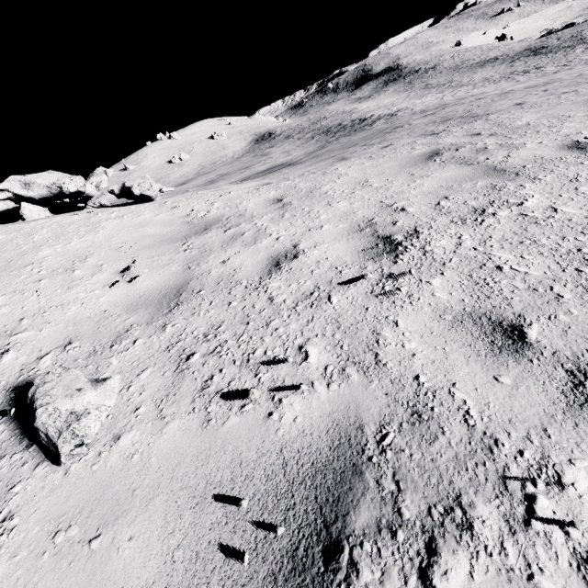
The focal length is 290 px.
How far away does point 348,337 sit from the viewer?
1878 mm

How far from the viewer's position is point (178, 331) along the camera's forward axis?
2439 mm

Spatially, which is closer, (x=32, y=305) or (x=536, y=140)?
(x=32, y=305)

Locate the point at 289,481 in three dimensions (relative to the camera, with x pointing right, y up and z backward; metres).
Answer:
(-0.02, -0.80, -1.25)

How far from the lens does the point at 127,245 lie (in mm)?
4105

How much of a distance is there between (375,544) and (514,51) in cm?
10093

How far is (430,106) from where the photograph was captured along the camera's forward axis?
3391cm

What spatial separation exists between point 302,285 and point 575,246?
78.1 inches

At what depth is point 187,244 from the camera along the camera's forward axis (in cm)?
405

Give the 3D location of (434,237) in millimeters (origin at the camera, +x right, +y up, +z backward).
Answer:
(1267, 511, -2658)

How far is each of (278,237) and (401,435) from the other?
108 inches

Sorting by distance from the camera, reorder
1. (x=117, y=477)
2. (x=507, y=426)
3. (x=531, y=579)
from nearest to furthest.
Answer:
(x=531, y=579) < (x=507, y=426) < (x=117, y=477)

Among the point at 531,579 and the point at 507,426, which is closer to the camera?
the point at 531,579

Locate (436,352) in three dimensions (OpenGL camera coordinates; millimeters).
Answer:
(784, -320, -1613)

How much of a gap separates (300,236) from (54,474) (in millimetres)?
2851

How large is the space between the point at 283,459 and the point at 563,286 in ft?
6.28

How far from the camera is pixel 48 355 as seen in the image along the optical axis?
8.46 feet

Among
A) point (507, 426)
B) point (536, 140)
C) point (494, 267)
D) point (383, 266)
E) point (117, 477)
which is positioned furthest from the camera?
point (536, 140)

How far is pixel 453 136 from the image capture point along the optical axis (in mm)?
6082

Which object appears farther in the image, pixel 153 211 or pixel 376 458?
pixel 153 211

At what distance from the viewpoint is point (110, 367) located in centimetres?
226

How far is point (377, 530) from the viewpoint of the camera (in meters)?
1.04

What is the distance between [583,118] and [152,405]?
7.38 m
